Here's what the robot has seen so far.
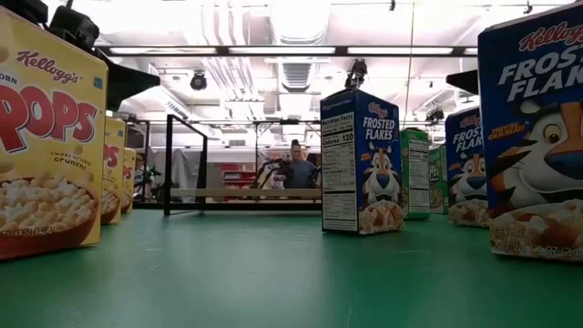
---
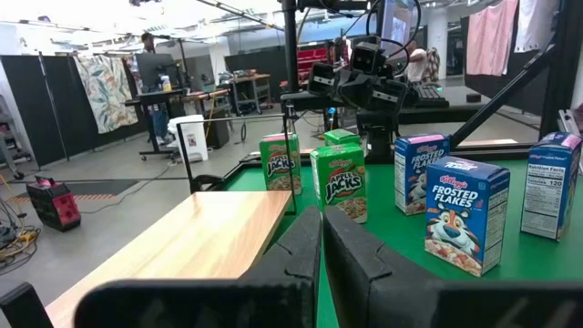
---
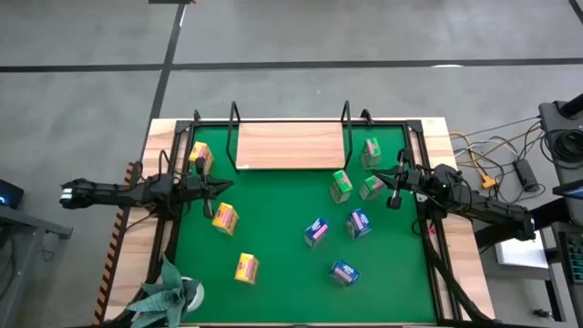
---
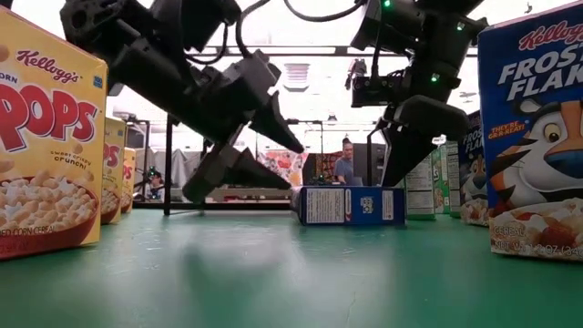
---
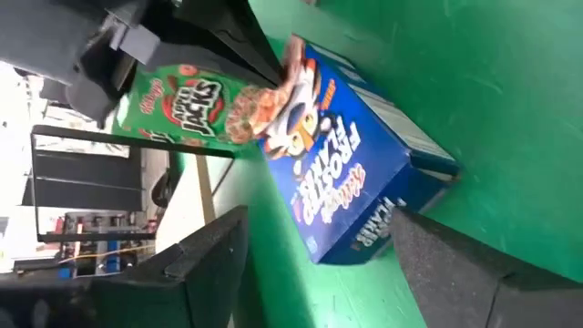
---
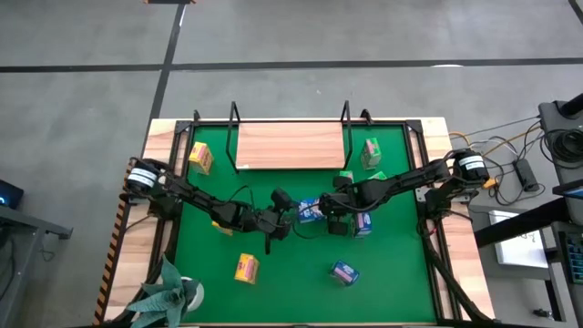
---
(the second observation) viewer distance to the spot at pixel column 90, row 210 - 9.3 ft.
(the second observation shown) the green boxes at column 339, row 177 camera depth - 1.4 ft.
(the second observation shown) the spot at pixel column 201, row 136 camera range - 13.0 ft.
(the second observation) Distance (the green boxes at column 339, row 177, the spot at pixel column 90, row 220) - 9.6 ft.
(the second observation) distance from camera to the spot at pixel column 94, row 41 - 16.5 ft.
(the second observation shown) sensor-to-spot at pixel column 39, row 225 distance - 8.6 ft.
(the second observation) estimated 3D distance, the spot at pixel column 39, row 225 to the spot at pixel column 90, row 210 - 1.3 ft.
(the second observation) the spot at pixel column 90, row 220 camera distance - 8.6 ft.
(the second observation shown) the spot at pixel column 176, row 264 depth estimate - 1.1 ft.
